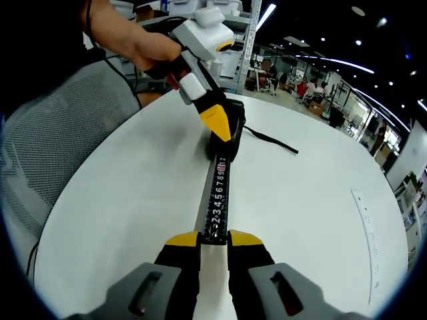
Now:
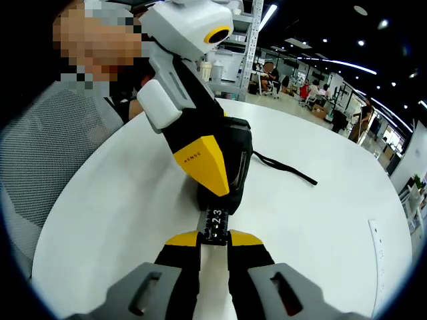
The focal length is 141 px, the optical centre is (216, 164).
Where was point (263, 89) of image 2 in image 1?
[260, 85]
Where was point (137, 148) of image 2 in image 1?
[157, 124]
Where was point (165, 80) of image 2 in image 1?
[197, 73]
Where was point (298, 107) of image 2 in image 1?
[295, 103]
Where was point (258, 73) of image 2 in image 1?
[256, 69]
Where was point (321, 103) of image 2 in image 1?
[318, 100]
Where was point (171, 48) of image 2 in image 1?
[197, 54]
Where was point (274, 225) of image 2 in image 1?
[263, 173]
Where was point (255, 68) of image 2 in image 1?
[253, 65]
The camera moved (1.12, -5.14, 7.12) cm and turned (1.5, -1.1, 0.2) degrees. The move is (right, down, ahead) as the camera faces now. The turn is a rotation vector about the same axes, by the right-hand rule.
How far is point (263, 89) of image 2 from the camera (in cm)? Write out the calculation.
In image 1: (260, 85)
Lens distortion: too large to triangulate
Estimated depth: about 379.1 cm
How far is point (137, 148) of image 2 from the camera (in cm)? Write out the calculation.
In image 1: (157, 124)
Lens distortion: too large to triangulate
Estimated depth: about 21.7 cm
